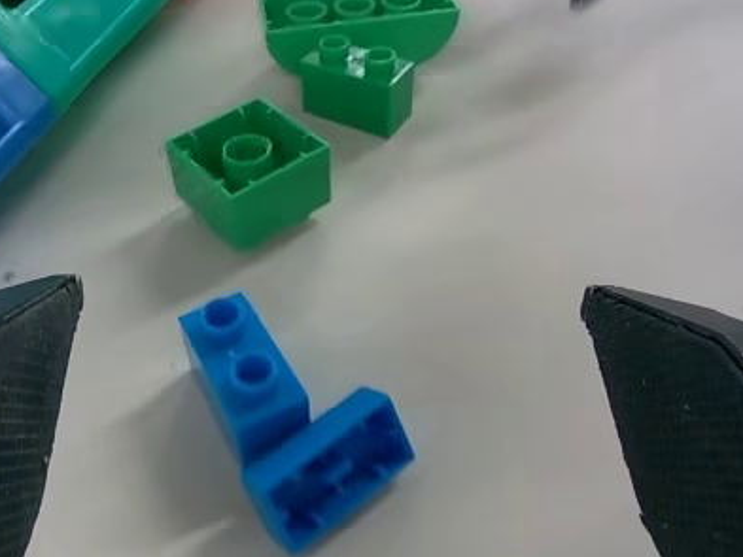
Direction in the image for moving the blue block located at column 333, row 465 to the small green studded plastic brick located at column 254, row 172? Answer up or down.
=> up
which way must the small green studded plastic brick located at column 254, row 172 travel sideways to end up centred in the photo?
=> right
Assess: is the small green studded plastic brick located at column 254, row 172 narrow enough for a finger spread of 0.085 metres? Yes or no?
=> Yes.
Is the blue block located at column 333, row 465 over 0.03 metres wide? Yes or no?
=> No.
